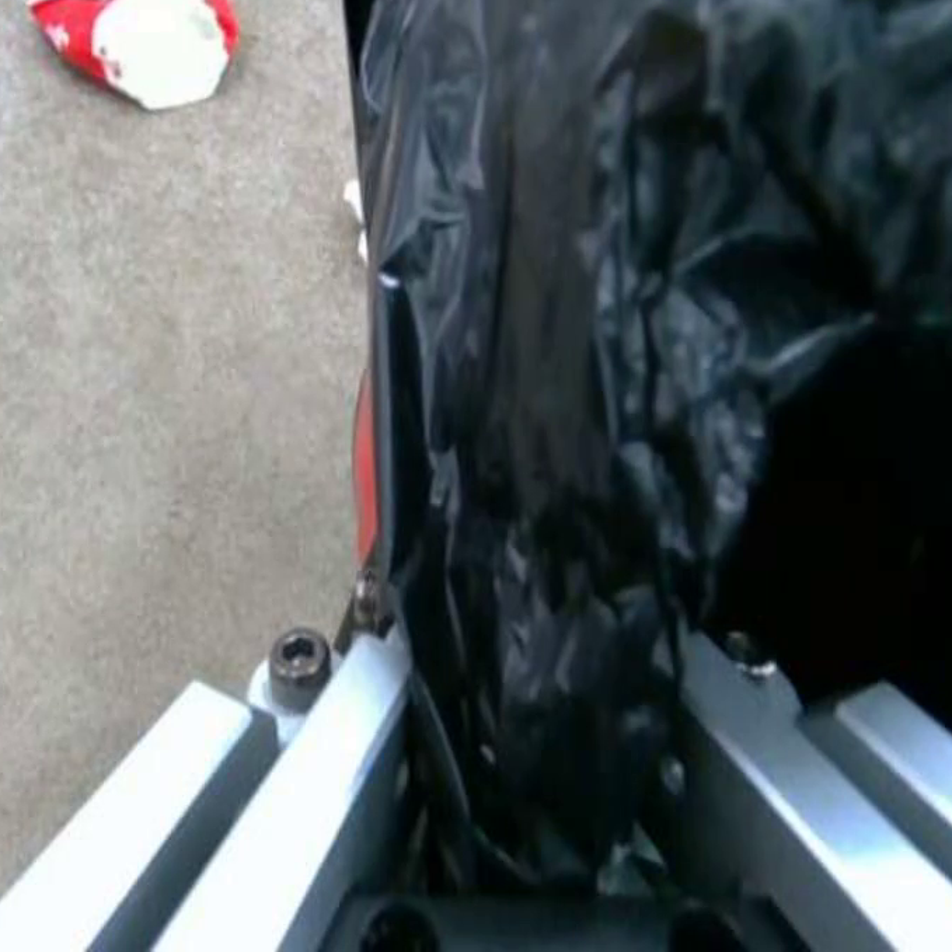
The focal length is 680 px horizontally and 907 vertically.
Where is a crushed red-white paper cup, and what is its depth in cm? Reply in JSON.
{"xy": [139, 41], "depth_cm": 55.2}
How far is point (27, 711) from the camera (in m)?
0.374
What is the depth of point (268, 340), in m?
0.515
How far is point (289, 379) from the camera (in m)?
0.507
